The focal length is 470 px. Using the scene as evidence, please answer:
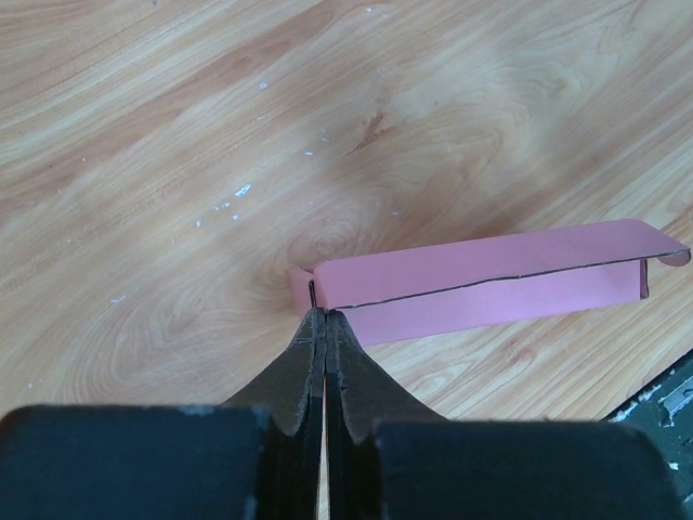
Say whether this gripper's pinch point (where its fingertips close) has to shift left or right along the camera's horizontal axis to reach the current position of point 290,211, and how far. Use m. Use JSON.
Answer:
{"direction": "left", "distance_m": 0.021}

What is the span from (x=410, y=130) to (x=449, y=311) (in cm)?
11.6

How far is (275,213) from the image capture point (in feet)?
0.765

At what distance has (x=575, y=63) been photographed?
0.266 m

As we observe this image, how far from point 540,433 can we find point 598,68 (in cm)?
29.4

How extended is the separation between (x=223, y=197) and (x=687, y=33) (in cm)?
28.4

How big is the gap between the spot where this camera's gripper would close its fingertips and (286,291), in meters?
0.088

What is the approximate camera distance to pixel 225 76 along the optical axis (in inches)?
9.03

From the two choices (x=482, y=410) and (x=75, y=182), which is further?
(x=482, y=410)

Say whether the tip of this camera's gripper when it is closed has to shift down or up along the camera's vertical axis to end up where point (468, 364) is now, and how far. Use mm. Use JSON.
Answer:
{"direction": "down", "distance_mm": 37}

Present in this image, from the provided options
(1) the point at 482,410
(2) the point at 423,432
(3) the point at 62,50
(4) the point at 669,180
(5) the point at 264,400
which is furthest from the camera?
(4) the point at 669,180

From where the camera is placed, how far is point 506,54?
0.258 metres

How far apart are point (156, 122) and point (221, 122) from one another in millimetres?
31

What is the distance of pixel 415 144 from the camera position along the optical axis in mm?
247

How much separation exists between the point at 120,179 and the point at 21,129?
1.96 inches

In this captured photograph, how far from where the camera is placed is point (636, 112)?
0.273 metres

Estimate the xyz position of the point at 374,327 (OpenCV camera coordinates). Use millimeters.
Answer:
(9, 24, 163)

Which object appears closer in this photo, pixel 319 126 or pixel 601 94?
pixel 319 126

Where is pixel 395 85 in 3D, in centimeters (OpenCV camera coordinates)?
(2.5, -9.1, 24.6)

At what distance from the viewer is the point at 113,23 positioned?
0.220 m

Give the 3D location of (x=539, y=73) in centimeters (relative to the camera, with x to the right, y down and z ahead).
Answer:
(10.6, -10.3, 26.2)

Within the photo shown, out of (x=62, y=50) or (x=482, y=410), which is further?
(x=482, y=410)

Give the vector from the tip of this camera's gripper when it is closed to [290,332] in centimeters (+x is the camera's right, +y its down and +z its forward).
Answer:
(-2.1, 1.7, 8.4)

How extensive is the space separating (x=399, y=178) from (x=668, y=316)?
178mm

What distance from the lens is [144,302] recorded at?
0.723 feet

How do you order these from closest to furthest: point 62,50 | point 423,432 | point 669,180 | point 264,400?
point 423,432 → point 264,400 → point 62,50 → point 669,180

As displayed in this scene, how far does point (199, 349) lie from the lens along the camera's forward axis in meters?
0.225
